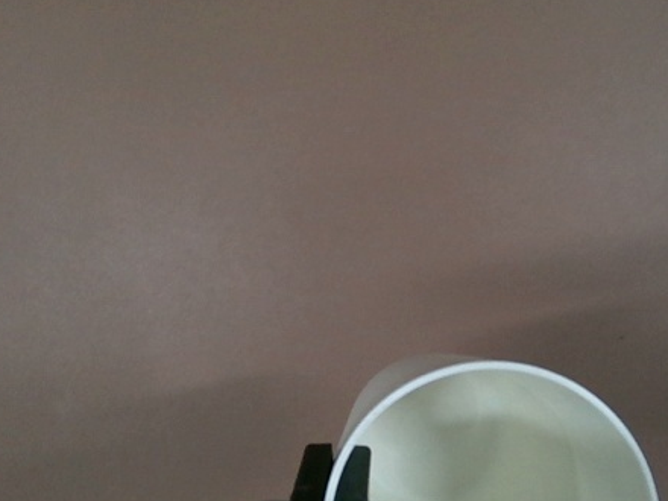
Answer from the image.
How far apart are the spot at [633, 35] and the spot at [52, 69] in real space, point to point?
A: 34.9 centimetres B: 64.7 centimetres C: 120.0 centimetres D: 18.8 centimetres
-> A: 34.9 centimetres
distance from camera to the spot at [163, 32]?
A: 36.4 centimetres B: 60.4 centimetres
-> A: 36.4 centimetres
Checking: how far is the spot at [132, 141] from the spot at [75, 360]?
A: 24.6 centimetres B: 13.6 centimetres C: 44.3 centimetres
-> B: 13.6 centimetres
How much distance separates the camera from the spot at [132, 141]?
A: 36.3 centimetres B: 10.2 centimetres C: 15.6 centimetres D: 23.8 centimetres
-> A: 36.3 centimetres
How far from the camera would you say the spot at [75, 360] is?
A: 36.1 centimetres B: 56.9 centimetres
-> A: 36.1 centimetres
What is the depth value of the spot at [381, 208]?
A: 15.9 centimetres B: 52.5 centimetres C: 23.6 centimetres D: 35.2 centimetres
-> D: 35.2 centimetres
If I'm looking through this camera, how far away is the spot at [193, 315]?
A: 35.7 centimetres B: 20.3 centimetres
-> A: 35.7 centimetres
